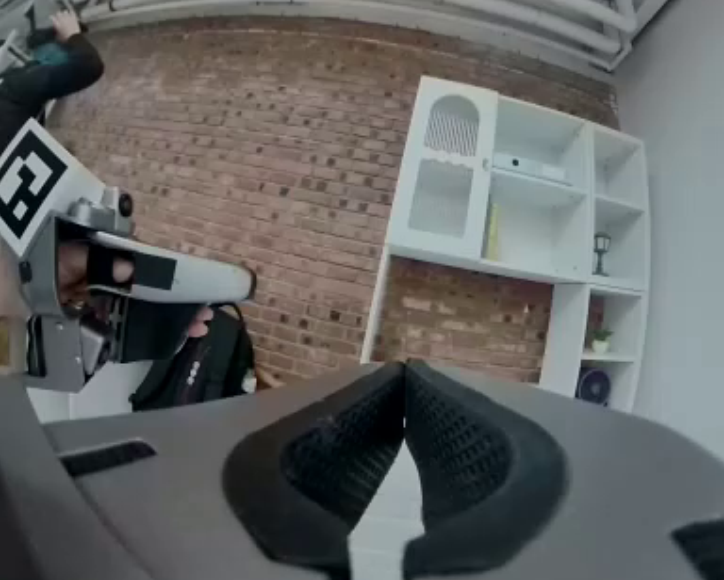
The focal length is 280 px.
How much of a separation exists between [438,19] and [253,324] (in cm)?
192.1

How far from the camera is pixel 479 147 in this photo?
0.848 metres

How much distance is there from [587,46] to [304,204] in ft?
6.339

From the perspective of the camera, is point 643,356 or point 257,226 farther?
point 257,226

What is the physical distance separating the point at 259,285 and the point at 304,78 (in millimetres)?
1110

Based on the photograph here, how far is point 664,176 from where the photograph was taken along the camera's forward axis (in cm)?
71.4

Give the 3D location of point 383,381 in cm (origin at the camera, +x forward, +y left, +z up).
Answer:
(10.5, -0.7, -3.3)

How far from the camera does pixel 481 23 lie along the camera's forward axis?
1.050 m

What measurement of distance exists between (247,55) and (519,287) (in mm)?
1981

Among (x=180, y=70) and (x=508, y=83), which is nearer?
(x=508, y=83)

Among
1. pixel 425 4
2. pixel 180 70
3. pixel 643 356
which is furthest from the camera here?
pixel 180 70

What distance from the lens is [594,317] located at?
1074mm

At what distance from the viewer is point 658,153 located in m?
0.735

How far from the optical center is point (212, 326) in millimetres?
1021

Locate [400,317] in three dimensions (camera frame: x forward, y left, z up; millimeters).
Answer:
(1231, -163, -119)

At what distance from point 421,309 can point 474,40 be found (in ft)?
5.210

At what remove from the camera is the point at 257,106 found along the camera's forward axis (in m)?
1.288

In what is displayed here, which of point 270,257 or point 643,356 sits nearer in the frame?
point 643,356

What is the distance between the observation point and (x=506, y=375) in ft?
3.896

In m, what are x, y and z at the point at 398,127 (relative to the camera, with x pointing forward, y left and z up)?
(1.213, -0.165, 0.782)

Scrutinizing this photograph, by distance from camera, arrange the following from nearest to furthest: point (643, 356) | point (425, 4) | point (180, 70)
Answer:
point (643, 356), point (425, 4), point (180, 70)

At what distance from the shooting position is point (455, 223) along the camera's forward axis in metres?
0.881

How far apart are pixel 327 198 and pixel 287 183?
213mm
